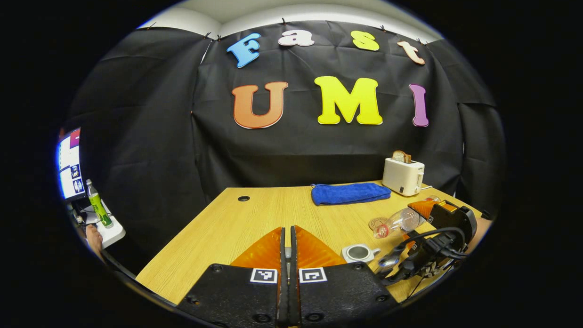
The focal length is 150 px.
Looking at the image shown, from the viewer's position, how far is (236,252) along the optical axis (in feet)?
0.926

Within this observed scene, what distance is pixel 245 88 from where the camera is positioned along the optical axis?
2.298 ft

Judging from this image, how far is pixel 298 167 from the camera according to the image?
742mm

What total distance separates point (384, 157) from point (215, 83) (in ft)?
3.495

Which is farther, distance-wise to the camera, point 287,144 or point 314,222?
point 287,144

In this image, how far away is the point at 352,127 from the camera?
2.273 ft

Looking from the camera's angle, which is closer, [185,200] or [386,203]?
[386,203]

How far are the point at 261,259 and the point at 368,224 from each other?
1.383 ft

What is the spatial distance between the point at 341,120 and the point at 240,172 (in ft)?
1.985

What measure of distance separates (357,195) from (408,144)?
1.606 ft

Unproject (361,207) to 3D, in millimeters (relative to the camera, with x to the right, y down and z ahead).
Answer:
(267, 185, 505)

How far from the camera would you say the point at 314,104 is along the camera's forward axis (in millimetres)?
692

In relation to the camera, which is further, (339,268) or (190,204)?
(190,204)

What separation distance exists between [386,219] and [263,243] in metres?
0.454

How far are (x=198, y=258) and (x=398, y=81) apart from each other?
4.041 ft

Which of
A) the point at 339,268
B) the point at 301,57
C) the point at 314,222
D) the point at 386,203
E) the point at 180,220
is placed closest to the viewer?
the point at 339,268

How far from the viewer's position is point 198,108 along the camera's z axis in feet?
2.257

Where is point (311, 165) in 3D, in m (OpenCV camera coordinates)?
(0.101, 0.008, 0.736)

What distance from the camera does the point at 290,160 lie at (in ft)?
2.410

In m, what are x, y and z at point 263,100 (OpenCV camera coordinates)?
(-0.141, -0.374, 0.708)

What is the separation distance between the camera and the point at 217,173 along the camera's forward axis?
0.774 m

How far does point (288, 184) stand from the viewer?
77.1 cm

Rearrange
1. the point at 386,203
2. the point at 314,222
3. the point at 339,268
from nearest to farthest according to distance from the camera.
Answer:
1. the point at 339,268
2. the point at 314,222
3. the point at 386,203
